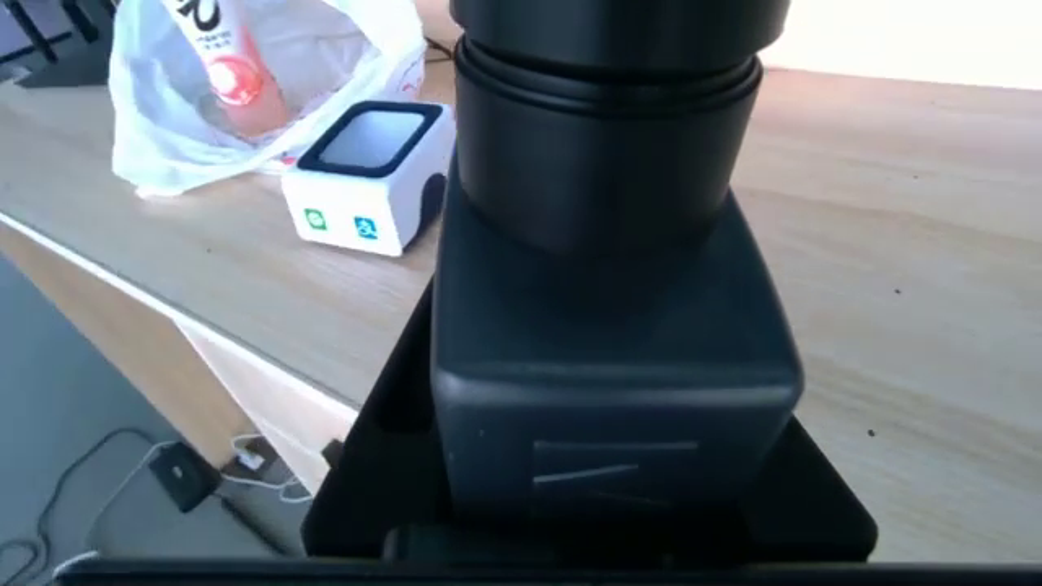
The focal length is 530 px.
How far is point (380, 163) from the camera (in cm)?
37.7
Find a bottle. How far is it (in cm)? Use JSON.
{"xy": [254, 106], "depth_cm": 58.4}
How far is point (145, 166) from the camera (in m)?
0.538
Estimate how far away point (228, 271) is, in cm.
42.2
